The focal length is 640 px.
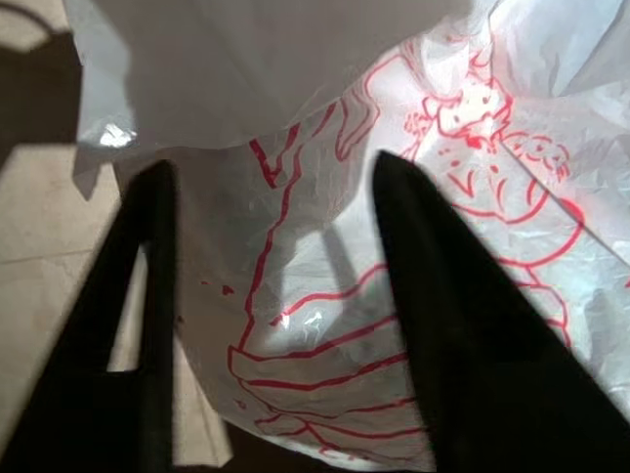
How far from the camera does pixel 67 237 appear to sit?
1.686ft

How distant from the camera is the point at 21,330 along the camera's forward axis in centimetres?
55.1

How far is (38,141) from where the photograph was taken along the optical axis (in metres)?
0.477

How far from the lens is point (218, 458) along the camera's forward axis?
625mm

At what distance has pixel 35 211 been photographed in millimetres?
503

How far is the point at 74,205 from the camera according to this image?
0.505 metres

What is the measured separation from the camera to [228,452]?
0.619 m
